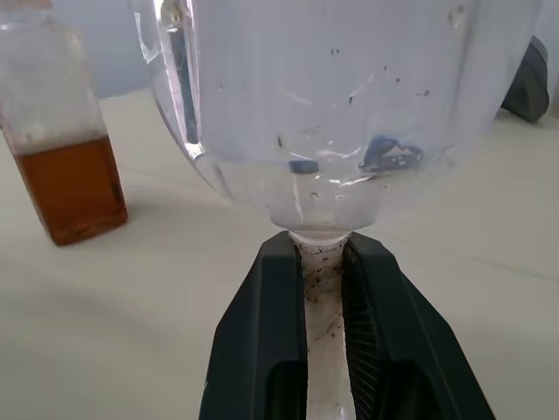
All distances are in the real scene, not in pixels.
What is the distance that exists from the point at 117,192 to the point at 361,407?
24.3cm

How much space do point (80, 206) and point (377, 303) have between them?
0.801 feet

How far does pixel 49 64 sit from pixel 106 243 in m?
0.117

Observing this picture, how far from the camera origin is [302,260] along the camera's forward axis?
0.084 meters

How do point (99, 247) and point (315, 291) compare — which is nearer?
point (315, 291)

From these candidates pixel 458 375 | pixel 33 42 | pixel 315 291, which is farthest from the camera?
pixel 33 42

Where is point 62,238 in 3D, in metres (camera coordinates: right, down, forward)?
(-0.146, 0.019, 0.257)

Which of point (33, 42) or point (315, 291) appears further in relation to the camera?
point (33, 42)

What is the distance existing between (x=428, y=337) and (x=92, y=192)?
250 mm

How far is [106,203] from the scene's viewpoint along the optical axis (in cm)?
26.7

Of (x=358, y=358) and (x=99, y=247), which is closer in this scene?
(x=358, y=358)

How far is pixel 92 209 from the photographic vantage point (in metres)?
0.263

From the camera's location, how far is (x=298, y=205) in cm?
7.5

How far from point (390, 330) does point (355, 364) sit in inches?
0.62

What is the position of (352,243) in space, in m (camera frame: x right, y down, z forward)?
(0.016, 0.007, 0.083)

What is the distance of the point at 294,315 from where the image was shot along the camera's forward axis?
63 millimetres

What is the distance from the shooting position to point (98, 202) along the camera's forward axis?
0.264m

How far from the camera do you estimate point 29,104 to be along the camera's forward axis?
0.733 feet

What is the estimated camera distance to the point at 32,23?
213 mm

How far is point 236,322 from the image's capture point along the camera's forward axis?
0.065 m

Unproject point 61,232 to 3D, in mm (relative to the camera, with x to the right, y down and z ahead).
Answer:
(-145, 15, 255)

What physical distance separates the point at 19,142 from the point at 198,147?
20.7 centimetres

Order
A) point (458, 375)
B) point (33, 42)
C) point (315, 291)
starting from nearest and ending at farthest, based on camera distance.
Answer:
point (458, 375) → point (315, 291) → point (33, 42)
